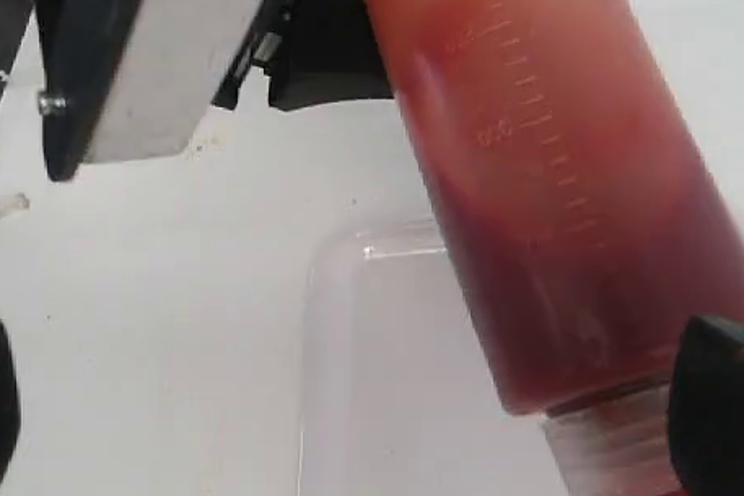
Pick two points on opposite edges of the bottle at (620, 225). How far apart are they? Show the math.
Physical size ≈ 5.1 cm
Edges: (465, 300), (712, 182)
Size in the image = √((712 - 465)² + (300 - 182)²) = 274 px
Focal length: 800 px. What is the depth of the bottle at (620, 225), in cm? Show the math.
Depth = focal length · physical size / size in the image = 800 · 5.1 / 274 = 14.9 cm
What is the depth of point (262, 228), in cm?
40.4
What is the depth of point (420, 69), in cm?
17.1
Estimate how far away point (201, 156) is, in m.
0.442
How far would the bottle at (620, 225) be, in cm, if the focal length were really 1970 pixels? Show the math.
Depth = focal length · physical size / size in the image = 1970 · 5.1 / 274 = 36.7 cm
